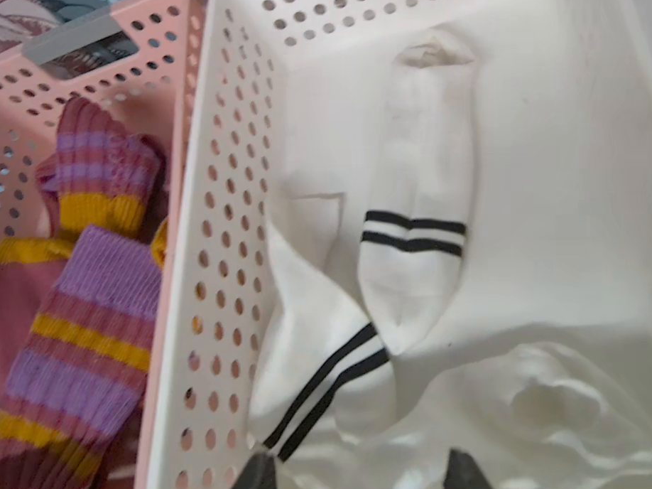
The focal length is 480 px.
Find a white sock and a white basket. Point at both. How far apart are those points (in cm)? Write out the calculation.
White sock: at (410, 254), depth: about 25.0 cm
White basket: at (590, 263), depth: about 23.6 cm
Gap across the image: about 8.7 cm
Depth gap = 25.0 - 23.6 = 1.4 cm
Distance = sqrt(gap across the image^2 + depth gap^2) = sqrt(8.7^2 + 1.4^2) = 8.8 cm
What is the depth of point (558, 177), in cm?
25.8
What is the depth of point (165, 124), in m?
0.38
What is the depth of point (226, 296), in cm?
24.3
